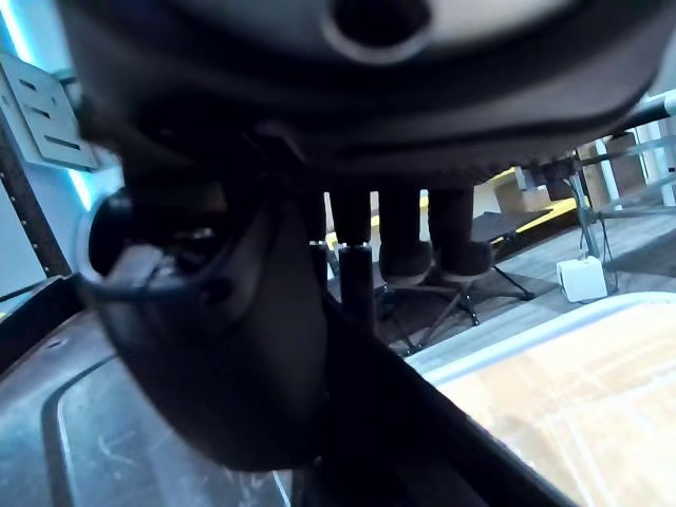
Could you check if the spot at x=452, y=115 is closer to the camera than 30 millimeters? Reply YES or NO.
NO.
How far is the spot at x=452, y=115 to the spot at x=295, y=40?
26 millimeters.
How far from the spot at x=198, y=91 is the spot at x=87, y=484?
229 millimeters.
If I'm looking through this camera, how far away is the spot at x=87, y=484?
172 millimeters.
